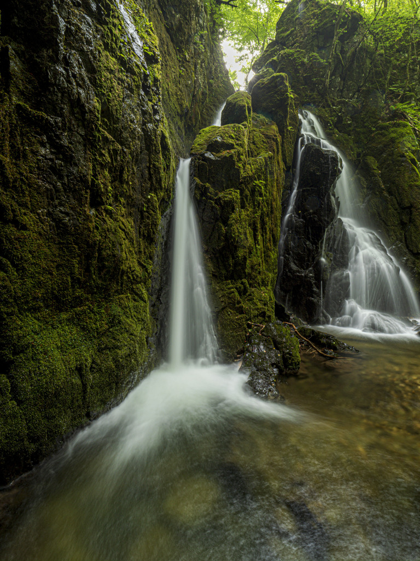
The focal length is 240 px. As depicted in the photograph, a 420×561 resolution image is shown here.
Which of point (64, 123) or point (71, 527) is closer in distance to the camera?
point (71, 527)

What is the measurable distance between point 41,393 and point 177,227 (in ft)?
14.6

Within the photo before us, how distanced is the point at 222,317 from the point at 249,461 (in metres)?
3.44

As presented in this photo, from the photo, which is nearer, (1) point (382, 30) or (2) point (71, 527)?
(2) point (71, 527)

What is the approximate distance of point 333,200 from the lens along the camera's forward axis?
9984mm

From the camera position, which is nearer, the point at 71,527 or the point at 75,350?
the point at 71,527

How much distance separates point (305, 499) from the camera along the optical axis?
6.87 ft

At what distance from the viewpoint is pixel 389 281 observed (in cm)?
1041

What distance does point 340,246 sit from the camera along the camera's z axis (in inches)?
437

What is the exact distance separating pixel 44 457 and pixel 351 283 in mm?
11453

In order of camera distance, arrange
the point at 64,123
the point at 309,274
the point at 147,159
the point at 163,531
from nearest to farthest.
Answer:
the point at 163,531, the point at 64,123, the point at 147,159, the point at 309,274

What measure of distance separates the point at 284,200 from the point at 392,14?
1471cm

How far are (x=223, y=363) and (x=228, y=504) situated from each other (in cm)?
346

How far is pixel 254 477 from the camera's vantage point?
240 centimetres

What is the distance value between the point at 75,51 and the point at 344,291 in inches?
437

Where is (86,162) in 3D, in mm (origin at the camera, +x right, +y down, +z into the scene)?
(-1685, -1603, 3268)

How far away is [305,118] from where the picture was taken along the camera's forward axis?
1339cm

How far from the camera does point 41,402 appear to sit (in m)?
2.58

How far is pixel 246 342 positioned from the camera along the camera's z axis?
5805 millimetres

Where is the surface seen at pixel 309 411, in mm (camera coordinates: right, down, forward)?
(1543, 2016, 3713)

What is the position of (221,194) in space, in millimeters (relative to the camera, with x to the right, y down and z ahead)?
(313, -2278, 6395)

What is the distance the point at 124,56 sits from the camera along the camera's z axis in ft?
13.5

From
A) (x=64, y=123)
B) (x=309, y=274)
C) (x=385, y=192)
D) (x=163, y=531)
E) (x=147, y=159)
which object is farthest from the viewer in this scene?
(x=385, y=192)
